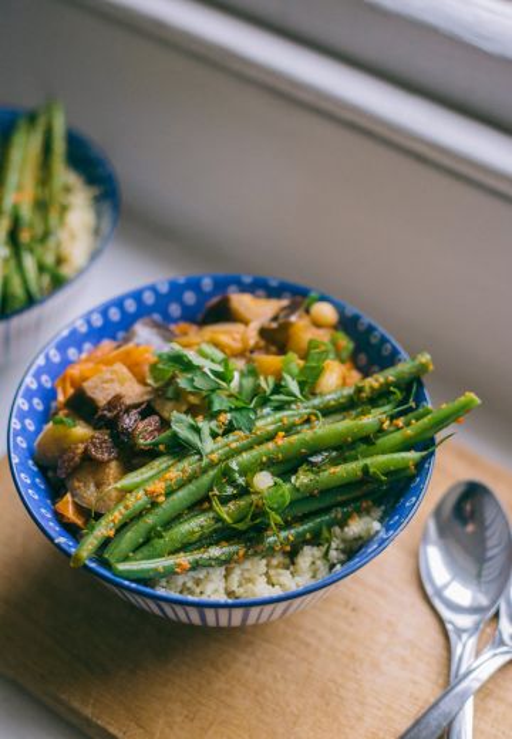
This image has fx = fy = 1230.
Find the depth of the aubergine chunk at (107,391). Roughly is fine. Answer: 45 cm
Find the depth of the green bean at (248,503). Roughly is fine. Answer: 42 cm
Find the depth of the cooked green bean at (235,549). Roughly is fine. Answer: 42 cm
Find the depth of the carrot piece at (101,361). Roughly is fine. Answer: 47 cm
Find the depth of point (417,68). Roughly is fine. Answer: 51 cm
